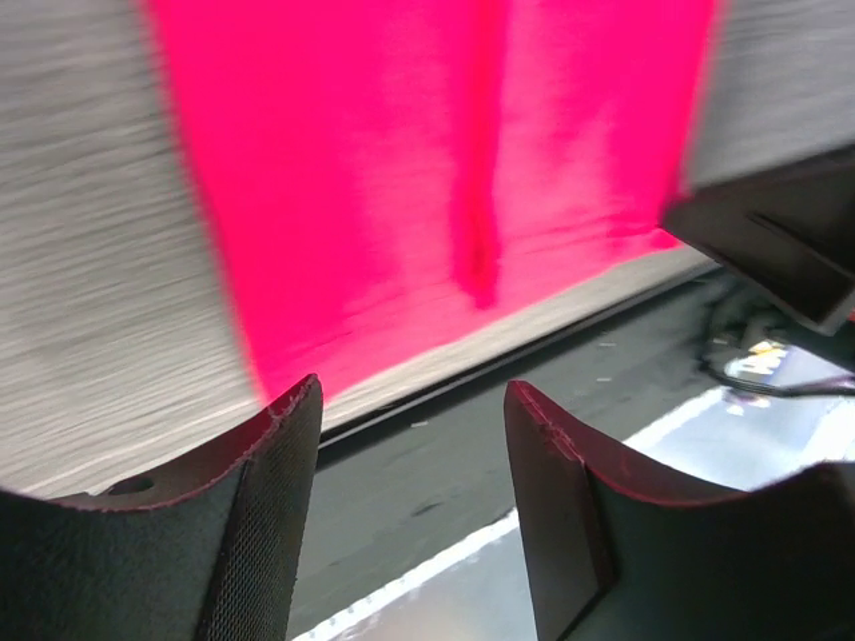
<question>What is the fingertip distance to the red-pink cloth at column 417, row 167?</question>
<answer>0.078 m.</answer>
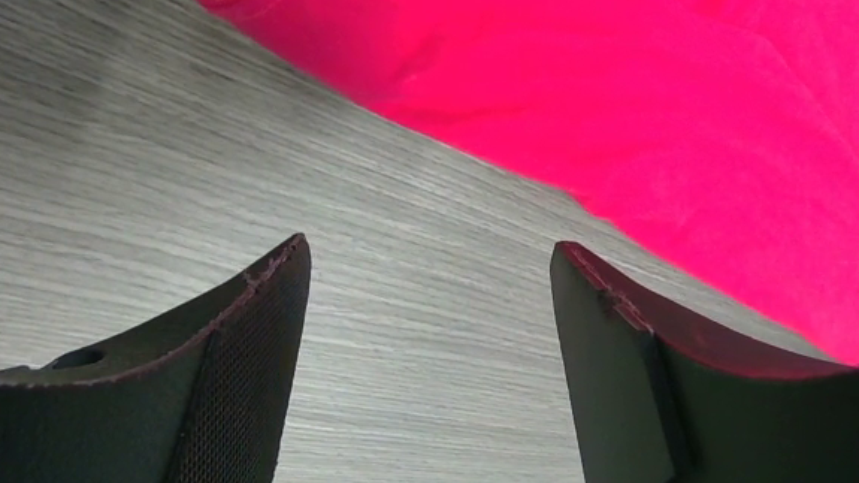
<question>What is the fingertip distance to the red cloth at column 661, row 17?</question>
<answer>0.159 m.</answer>
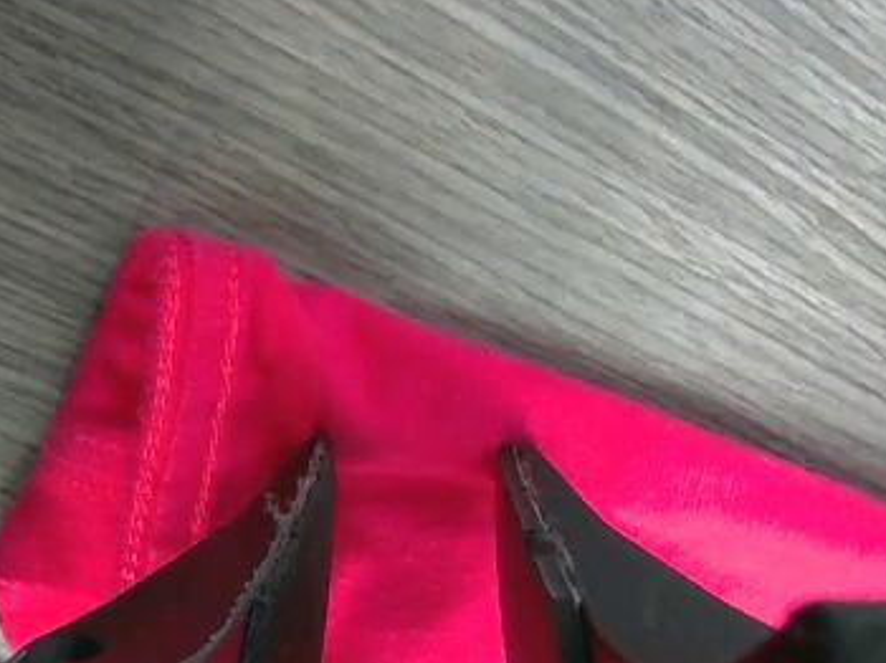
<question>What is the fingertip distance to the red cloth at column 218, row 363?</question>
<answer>0.034 m.</answer>
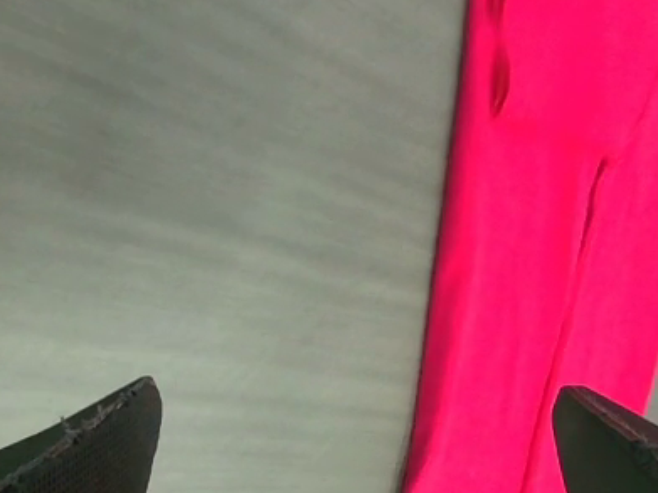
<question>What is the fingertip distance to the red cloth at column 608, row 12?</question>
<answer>0.288 m.</answer>
